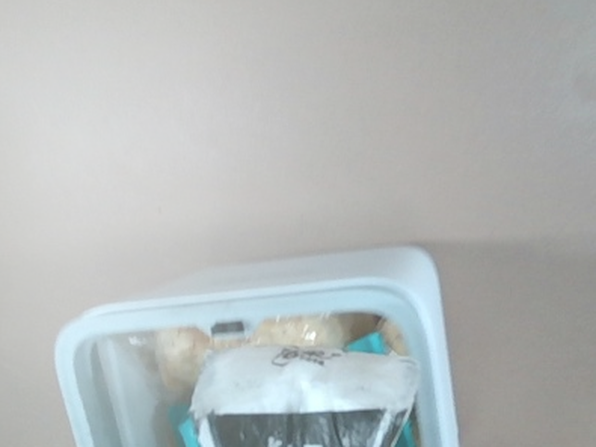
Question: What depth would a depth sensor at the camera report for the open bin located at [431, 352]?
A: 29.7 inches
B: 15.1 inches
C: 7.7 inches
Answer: C

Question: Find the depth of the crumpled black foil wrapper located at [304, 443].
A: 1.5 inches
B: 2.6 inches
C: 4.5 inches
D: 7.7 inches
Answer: C

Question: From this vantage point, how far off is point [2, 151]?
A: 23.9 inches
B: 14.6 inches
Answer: B

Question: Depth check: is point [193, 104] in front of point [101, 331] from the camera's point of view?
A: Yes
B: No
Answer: B

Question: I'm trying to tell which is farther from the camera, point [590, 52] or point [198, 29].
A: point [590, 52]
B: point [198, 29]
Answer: B

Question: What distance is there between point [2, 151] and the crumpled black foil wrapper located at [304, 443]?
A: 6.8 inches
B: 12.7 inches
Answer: B

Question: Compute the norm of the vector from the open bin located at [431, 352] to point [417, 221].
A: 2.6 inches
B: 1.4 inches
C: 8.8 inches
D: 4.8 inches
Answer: D

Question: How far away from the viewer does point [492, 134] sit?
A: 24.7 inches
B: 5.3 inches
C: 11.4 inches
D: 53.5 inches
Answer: C

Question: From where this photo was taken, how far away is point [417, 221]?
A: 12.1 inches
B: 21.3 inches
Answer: A

